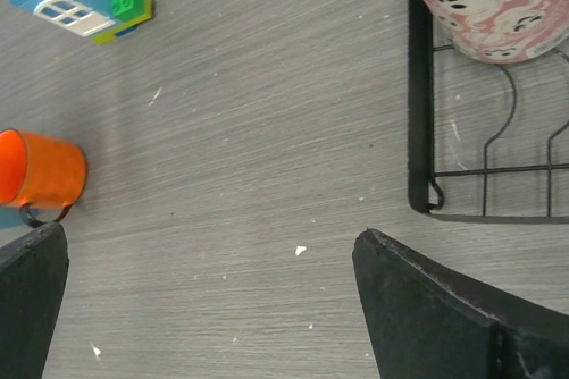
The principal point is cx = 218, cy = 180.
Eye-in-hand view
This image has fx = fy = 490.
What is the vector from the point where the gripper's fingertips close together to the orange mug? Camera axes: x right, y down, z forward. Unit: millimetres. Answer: (-197, -38, 387)
